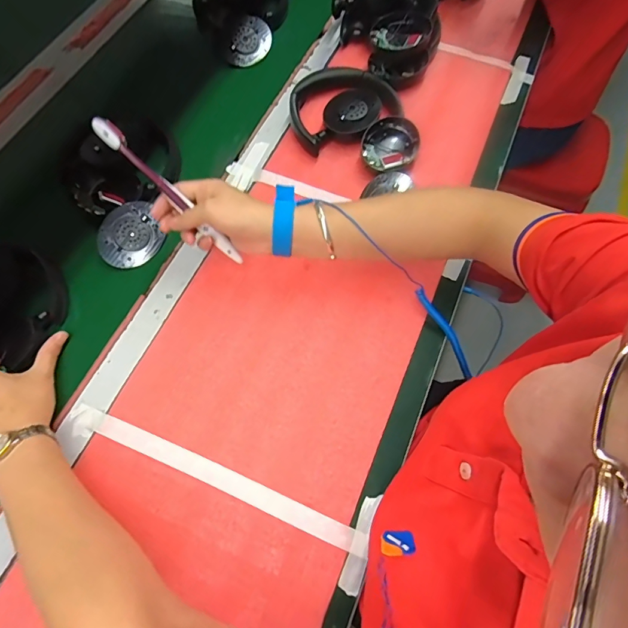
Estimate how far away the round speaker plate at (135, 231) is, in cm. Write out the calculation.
Edge pixels: (96, 236), (166, 236)
Physical size across the view ≈ 8.4 cm
Size in the image = 166 - 96 = 70 px
Focal length ≈ 400 px
Depth = focal length * physical size / size in the image = 400 * 8.4 / 70 = 48.0 cm
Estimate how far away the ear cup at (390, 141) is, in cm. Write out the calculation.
Edge pixels: (360, 144), (419, 144)
Physical size across the view ≈ 7.8 cm
Size in the image = 419 - 360 = 59 px
Depth = focal length * physical size / size in the image = 400 * 7.8 / 59 = 52.9 cm
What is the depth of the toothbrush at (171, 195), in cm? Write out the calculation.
Edge pixels: (92, 117), (242, 262)
Physical size across the view ≈ 21.2 cm
Size in the image = sqrt((242 - 92)^2 + (262 - 117)^2) = 209 px
Depth = focal length * physical size / size in the image = 400 * 21.2 / 209 = 40.6 cm
